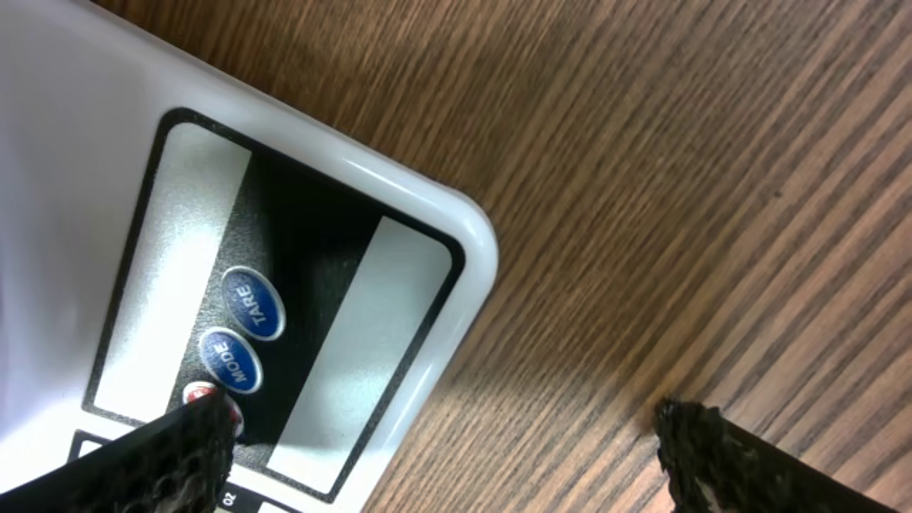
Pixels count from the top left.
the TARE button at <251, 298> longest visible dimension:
1.5 centimeters
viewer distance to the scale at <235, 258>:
8.1 centimeters
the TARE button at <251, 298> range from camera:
8.3 centimeters
